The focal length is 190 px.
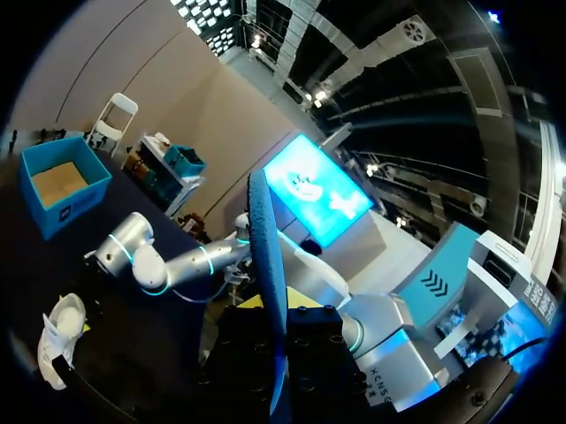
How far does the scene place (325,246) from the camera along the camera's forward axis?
68.35 inches

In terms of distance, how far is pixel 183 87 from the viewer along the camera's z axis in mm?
1830

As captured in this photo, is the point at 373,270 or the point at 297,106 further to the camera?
the point at 297,106

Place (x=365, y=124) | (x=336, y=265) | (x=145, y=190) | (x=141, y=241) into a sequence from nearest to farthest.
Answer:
(x=141, y=241) → (x=145, y=190) → (x=336, y=265) → (x=365, y=124)

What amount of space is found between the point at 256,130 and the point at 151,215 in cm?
169.1

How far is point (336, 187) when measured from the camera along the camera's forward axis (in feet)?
5.653

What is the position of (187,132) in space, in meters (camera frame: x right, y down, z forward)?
(-1.241, -1.112, 2.056)

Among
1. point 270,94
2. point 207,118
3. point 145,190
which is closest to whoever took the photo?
point 145,190

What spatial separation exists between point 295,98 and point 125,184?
8.068 m

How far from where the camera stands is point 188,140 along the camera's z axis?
208.3 cm

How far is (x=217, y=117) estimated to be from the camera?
2025 mm

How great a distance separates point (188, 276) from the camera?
0.497m

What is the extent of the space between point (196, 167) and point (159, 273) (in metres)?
1.423

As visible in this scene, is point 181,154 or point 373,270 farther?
point 373,270

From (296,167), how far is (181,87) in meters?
1.947

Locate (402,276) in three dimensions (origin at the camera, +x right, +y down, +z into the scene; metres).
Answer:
(1.721, 0.845, 2.155)

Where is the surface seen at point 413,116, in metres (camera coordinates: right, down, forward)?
(3.797, -2.893, 3.805)

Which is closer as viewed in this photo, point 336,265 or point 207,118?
point 207,118

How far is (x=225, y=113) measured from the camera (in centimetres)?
201.6

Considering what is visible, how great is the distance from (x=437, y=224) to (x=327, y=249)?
6.982 metres

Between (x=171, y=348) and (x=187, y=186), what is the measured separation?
1.422m

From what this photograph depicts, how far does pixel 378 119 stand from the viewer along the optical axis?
199.93 inches

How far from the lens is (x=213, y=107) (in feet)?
6.533
